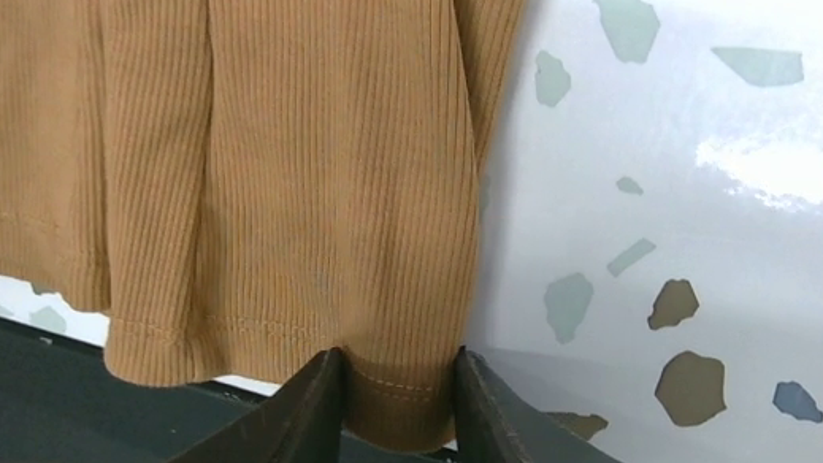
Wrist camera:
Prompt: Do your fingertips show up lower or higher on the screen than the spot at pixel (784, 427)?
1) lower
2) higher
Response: 2)

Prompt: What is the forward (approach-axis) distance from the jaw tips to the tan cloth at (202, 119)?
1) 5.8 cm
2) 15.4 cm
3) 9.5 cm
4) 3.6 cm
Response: 4)

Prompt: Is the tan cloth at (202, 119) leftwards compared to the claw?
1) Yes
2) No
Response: 1)

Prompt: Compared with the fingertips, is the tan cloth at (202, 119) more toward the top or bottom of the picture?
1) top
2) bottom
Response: 1)

